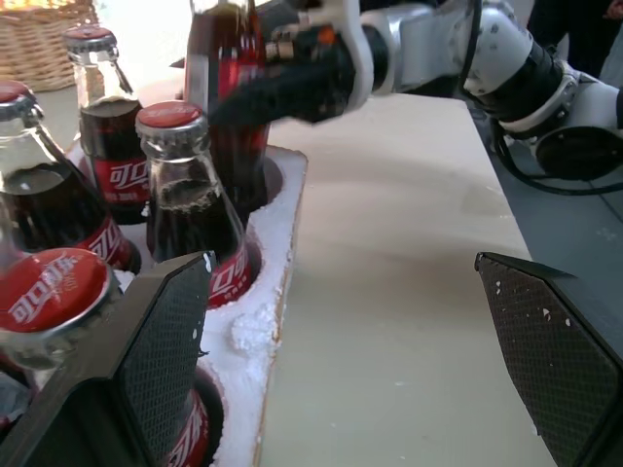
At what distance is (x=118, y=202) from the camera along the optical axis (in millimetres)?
256

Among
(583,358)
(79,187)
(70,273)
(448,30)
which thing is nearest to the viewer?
(583,358)

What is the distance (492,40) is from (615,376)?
28.9 centimetres

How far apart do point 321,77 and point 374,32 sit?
0.207 feet

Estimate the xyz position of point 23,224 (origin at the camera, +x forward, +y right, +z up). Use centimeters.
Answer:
(18.0, -13.6, 0.5)

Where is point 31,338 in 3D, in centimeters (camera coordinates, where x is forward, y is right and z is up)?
(8.2, -6.0, -2.2)

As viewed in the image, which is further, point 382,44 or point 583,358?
point 382,44

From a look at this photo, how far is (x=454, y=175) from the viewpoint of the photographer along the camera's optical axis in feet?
1.528

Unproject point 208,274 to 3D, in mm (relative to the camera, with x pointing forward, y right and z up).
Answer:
(100, -27, -10)

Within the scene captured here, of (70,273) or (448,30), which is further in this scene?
(448,30)

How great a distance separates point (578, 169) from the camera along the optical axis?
0.323 metres

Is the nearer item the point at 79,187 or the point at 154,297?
the point at 154,297

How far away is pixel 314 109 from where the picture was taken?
0.230 meters

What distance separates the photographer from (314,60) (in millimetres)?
217

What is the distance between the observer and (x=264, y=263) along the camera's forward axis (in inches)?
8.38

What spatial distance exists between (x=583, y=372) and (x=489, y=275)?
0.037m

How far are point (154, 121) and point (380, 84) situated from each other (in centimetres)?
16.7

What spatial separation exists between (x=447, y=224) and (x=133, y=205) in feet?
0.961

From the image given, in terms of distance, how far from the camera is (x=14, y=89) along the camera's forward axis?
15.9cm

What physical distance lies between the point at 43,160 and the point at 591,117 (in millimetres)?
372

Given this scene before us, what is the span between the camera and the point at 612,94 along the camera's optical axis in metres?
0.301

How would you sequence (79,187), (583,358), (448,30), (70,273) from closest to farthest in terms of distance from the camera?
(583,358) → (70,273) → (79,187) → (448,30)

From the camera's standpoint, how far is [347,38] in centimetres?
22.0
